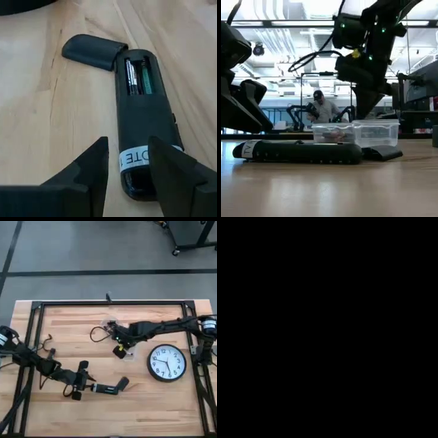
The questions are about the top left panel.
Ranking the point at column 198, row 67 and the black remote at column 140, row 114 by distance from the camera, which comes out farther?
point at column 198, row 67
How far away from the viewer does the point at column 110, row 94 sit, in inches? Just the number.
6.9
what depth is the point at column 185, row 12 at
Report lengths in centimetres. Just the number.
25.6
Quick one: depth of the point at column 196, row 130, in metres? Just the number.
0.145
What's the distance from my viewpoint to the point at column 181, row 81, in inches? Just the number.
7.0
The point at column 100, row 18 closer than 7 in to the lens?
no
